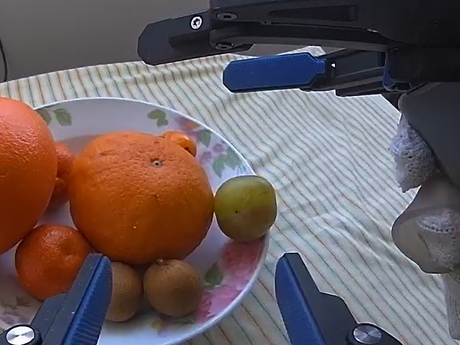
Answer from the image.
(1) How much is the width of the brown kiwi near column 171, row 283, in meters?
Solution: Around 0.025 meters, I'd say.
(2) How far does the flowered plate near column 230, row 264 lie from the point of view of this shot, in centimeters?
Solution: 18.7 centimeters.
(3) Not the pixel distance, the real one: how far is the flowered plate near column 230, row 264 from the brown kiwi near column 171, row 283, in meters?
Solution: Looks like 0.044 meters.
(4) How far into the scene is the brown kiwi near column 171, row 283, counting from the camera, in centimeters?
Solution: I'd say 15.3 centimeters.
